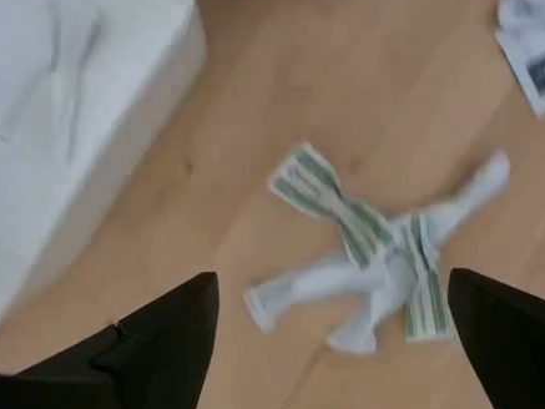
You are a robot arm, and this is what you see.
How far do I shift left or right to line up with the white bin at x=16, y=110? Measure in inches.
6.6 in left.

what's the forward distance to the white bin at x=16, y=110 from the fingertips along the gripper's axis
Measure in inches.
~5.3 in.

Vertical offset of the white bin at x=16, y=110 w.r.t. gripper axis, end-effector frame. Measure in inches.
1.3 in up.

